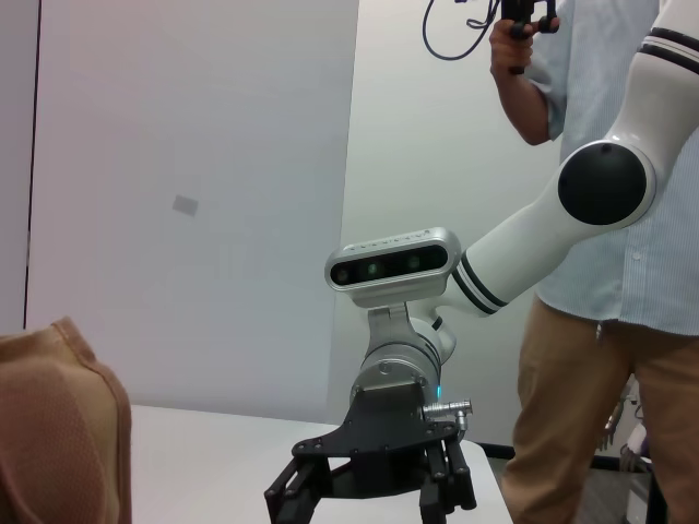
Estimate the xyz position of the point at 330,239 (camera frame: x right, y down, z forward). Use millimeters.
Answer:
(-16, -34, 884)

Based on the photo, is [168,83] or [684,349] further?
[684,349]

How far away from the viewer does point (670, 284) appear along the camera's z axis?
100.3 cm

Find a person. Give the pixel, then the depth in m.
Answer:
(612, 329), 1.110 m

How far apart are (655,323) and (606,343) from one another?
4.45 inches

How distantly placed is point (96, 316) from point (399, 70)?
4.748 ft

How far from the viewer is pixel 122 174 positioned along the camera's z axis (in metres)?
0.866

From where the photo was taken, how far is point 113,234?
87.6cm

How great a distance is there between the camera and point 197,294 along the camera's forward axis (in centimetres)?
89.0

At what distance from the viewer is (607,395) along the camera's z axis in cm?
116.8

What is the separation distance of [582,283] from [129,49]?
0.774 meters

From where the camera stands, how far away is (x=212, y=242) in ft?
2.891

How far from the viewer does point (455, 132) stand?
2095mm

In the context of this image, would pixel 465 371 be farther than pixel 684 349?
Yes

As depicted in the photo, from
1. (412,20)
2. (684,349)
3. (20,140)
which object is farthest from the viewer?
(412,20)

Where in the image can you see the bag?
[60, 426]

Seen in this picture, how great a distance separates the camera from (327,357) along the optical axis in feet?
2.966

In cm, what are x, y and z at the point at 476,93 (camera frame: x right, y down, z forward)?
(42.0, -53.7, 208.9)

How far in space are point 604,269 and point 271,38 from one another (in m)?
0.627
